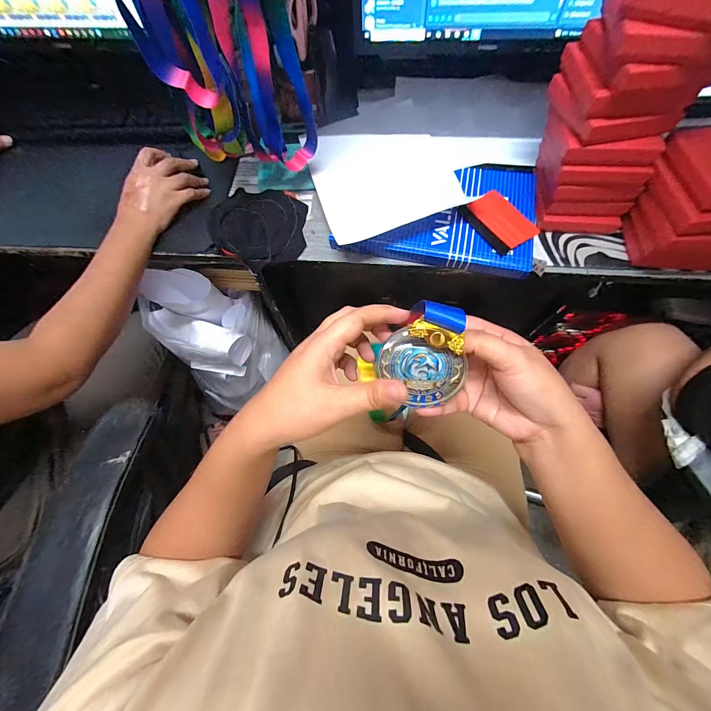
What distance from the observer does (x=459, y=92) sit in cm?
56.0

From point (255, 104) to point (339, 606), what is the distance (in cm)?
55.5

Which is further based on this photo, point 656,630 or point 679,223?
point 679,223

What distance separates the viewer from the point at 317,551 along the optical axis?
0.763 ft

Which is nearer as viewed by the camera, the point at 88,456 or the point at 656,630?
the point at 656,630

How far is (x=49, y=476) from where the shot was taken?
0.481 metres

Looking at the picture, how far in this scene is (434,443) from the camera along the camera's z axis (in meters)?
0.572

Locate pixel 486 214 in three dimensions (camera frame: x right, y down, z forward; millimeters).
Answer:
(189, -205, 453)

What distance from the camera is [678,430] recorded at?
1.304ft

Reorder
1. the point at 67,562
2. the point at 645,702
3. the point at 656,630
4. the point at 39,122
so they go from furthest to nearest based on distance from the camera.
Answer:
the point at 39,122, the point at 67,562, the point at 656,630, the point at 645,702

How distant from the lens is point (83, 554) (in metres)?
0.347

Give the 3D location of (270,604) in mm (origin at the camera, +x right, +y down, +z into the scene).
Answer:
(-55, 160, 201)

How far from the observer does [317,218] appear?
507mm

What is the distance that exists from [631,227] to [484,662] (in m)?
0.554

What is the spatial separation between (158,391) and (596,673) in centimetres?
74.6

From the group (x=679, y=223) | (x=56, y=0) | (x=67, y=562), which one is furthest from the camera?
(x=56, y=0)

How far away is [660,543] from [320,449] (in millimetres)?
411

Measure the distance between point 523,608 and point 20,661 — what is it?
18.56 inches

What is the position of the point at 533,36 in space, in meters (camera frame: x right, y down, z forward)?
(0.290, -0.521, 0.511)

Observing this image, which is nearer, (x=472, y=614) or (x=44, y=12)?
(x=472, y=614)

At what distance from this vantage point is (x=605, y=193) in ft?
1.415

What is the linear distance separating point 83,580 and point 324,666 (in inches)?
13.11

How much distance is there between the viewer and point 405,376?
0.833ft
